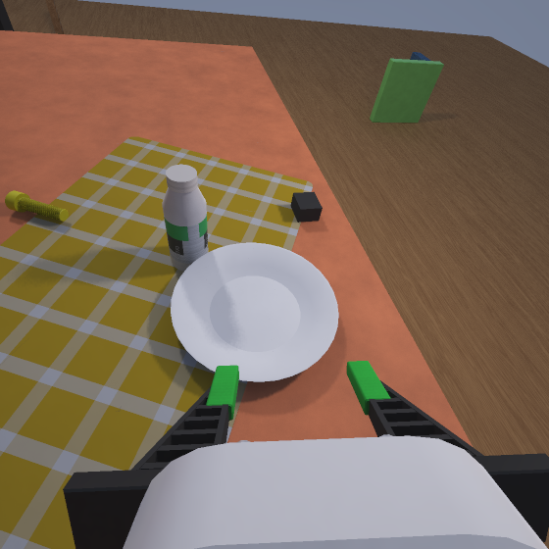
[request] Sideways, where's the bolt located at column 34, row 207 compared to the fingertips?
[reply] Left 302 millimeters
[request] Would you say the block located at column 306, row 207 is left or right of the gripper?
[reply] Right
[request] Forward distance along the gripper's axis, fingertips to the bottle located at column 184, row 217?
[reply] 211 millimeters
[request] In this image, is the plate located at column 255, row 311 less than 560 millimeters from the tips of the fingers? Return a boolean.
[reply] True
